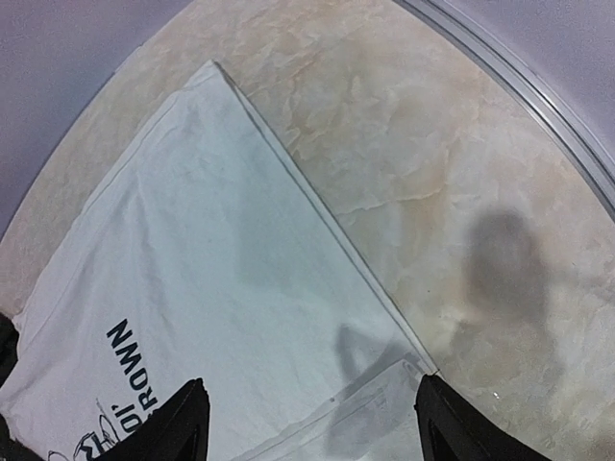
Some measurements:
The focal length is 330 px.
If I'm looking through this camera, how far away is pixel (208, 75), in centimetres? Number only.
=> 24.3
Is pixel (363, 391) less than 33 cm from the camera?
=> Yes.
How much is the distance from pixel (225, 340) to pixel (208, 75), in centimetres? Number only.
=> 20.7
Pixel (274, 133) is how far from the camera, in centimetres? Number only.
=> 21.6
Estimate the true distance between pixel (562, 126) and pixel (114, 60). I need it in centimetres. Number only.
=> 42.6
How much is the distance from pixel (274, 133) to pixel (549, 119), in centimetres? Number only.
=> 18.9
From the camera, how far is pixel (562, 126), in centimetres? Number only.
=> 16.5
Depth reading at pixel (549, 119), in centimetres? Number only.
=> 16.8
